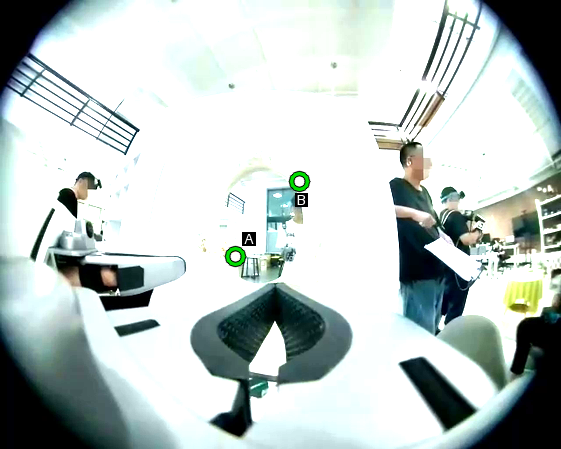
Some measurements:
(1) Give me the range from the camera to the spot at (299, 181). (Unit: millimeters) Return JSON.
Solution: {"result_mm": 565}
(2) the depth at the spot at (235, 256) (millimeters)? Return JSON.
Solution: {"result_mm": 684}
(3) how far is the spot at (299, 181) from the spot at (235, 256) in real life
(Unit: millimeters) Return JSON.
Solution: {"result_mm": 503}
